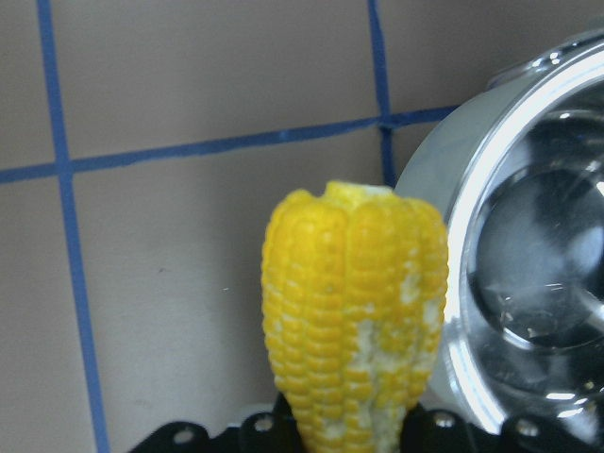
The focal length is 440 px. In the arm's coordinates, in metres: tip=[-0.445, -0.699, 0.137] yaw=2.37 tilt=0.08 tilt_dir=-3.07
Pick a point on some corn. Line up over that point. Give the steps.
Corn: at (355, 269)
Going straight down, the gripper lands at: (313, 300)
Gap right in the image ≈ -0.002 m
Gap up in the image ≈ 0.051 m
Image right, in the arm's axes = (cos(yaw), sin(yaw)) = (cos(2.37), sin(2.37)) = (-0.717, 0.697)
Image up, in the arm's axes = (-sin(yaw), cos(yaw)) = (-0.697, -0.717)
Move = gap right × image right + gap up × image up = -0.002 × (-0.717, 0.697) + 0.051 × (-0.697, -0.717) = (-0.034, -0.038) m
Target = tip + move = (-0.445, -0.699) + (-0.034, -0.038) = (-0.479, -0.737) m
Distance to move = √((-0.034)² + (-0.038)²) = 0.051 m
Already lined up (within 0.02 m)? 0.051 ≥ 0.02, so no
